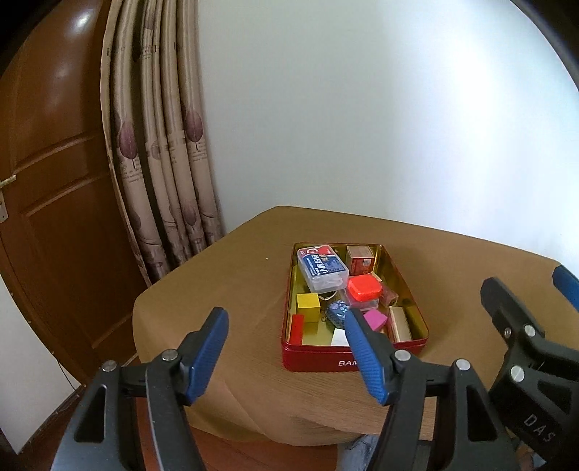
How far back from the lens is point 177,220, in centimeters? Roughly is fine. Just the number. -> 79
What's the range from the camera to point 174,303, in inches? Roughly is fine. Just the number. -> 14
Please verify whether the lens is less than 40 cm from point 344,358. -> yes
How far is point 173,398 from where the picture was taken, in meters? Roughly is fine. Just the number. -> 0.05
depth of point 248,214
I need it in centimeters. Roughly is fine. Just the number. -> 88
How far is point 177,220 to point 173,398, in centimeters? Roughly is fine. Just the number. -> 85
